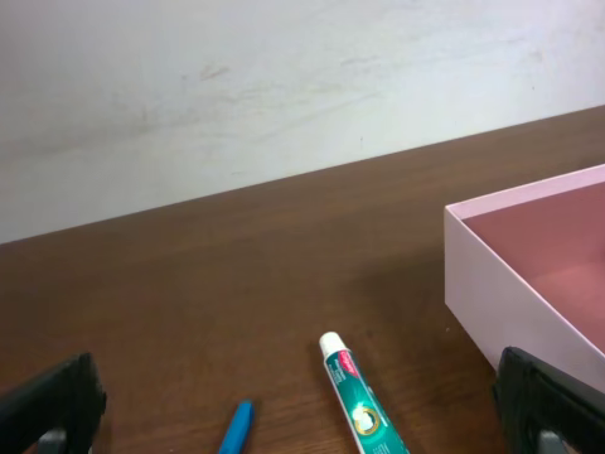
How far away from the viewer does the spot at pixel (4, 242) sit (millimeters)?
604
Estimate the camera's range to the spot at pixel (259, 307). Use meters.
0.377
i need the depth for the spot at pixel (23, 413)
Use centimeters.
6.9
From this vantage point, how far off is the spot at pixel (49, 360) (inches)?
14.5
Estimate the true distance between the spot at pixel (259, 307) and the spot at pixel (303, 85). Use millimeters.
320
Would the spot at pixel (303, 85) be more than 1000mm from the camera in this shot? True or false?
False
